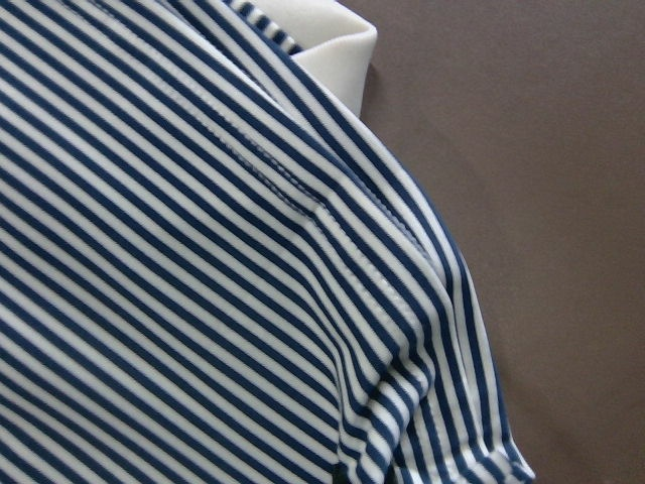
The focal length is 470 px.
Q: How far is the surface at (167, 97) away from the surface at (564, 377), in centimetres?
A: Going straight from the surface at (167, 97) to the surface at (564, 377) covers 16.2 cm.
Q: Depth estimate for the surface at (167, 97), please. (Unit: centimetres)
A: From where the picture was taken, the surface at (167, 97) is about 14.9 cm away.
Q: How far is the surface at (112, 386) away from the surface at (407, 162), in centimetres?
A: The direct distance between the surface at (112, 386) and the surface at (407, 162) works out to 12.0 cm.
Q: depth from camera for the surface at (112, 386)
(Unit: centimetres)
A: The surface at (112, 386) sits 14.5 cm from the camera.
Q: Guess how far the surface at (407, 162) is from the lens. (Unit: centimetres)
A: The surface at (407, 162) sits 16.0 cm from the camera.
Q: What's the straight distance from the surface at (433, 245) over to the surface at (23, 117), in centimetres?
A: The distance of the surface at (433, 245) from the surface at (23, 117) is about 13.4 cm.
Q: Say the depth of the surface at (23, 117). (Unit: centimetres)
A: In camera coordinates, the surface at (23, 117) has a depth of 14.5 cm.
